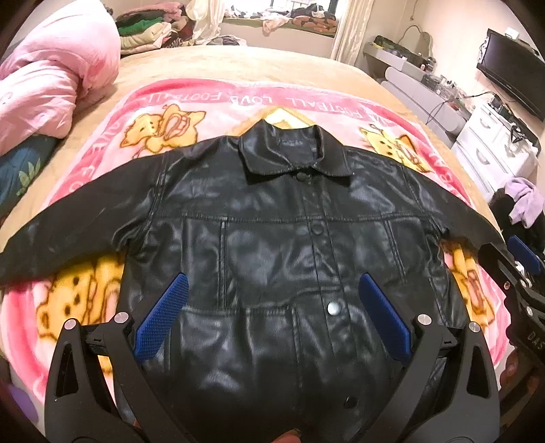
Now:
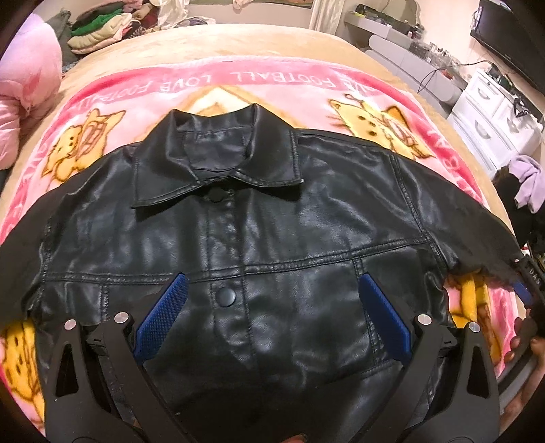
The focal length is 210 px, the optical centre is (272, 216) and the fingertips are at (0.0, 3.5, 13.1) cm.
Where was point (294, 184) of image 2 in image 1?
[348, 176]
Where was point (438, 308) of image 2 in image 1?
[437, 256]
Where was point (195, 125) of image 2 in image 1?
[274, 133]
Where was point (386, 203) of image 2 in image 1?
[399, 194]
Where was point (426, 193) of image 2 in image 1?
[425, 190]
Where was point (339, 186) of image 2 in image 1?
[372, 181]
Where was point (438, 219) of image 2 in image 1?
[433, 206]
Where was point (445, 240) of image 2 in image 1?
[438, 217]
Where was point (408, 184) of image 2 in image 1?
[413, 184]
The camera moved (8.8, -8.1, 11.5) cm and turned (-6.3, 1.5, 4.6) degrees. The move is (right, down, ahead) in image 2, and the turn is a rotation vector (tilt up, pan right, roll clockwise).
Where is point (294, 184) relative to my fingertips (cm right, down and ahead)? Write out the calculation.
Match in image 1: (348, 176)
Lens distortion: too large to triangulate
Depth ≈ 20.7 cm
Right of the camera = (x − centre x) × depth / focal length = (294 − 272) × 20.7 / 210 = 2.2 cm
Down from the camera = (y − centre y) × depth / focal length = (184 − 216) × 20.7 / 210 = -3.2 cm
Offset = (right, down, depth) − fingertips = (2.2, -3.2, 20.7) − (0.0, 3.5, 13.1) = (2.2, -6.7, 7.6) cm
Between the fingers? no
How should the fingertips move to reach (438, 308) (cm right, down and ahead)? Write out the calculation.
Match in image 1: (437, 256)
Lens distortion: too large to triangulate
Depth ≈ 15.3 cm
Right of the camera ≈ 17.6 cm
Down from the camera ≈ 9.7 cm
Offset = (right, down, depth) − fingertips = (17.6, 9.7, 15.3) − (0.0, 3.5, 13.1) = (17.6, 6.2, 2.2) cm
Between the fingers? no
